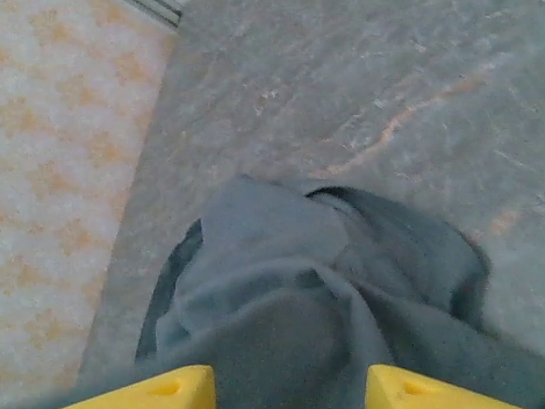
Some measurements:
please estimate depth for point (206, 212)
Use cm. Roughly 44.7 centimeters.
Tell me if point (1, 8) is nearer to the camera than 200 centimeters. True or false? true
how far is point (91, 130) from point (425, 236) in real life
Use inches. Roughly 23.4 inches.
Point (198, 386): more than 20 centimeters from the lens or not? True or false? false
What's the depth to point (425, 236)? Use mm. Somewhere near 276 millimeters.
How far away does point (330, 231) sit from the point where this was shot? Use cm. Point (330, 231) sits about 30.4 centimeters away.
